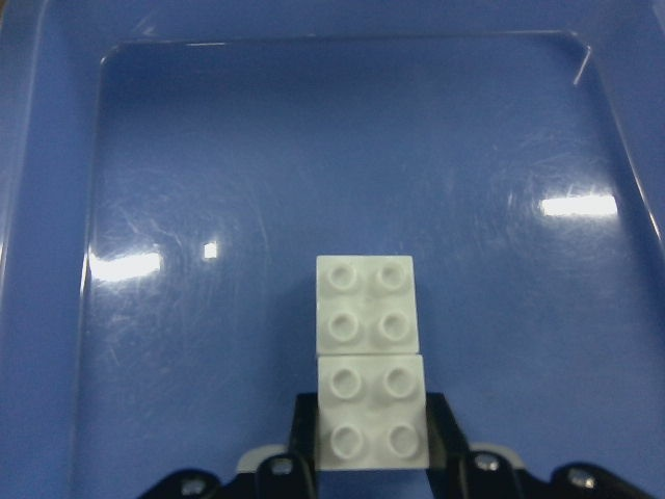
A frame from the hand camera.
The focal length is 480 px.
the block at pixel (366, 293) real width ... 31 mm.
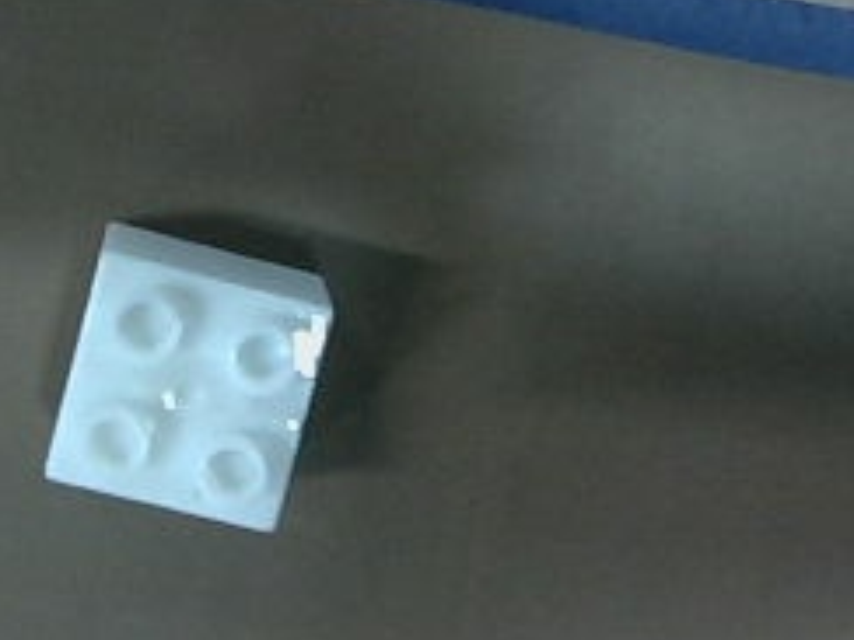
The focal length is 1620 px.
the white block real width ... 31 mm.
